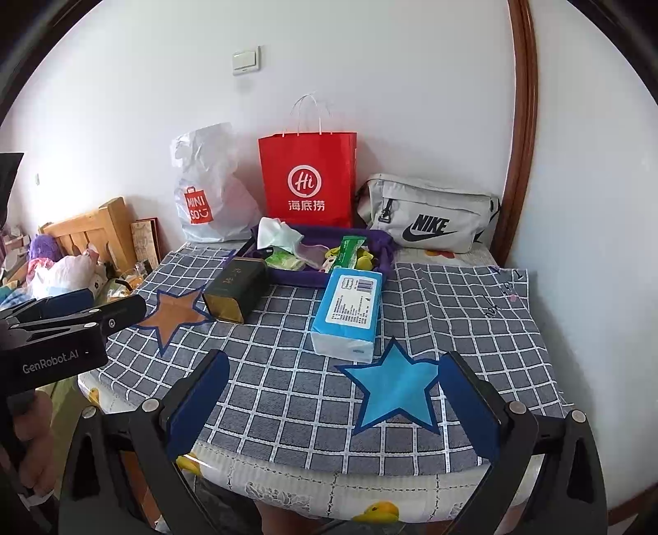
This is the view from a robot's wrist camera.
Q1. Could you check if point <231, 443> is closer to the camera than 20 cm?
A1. no

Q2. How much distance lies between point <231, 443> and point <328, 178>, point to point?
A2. 569 mm

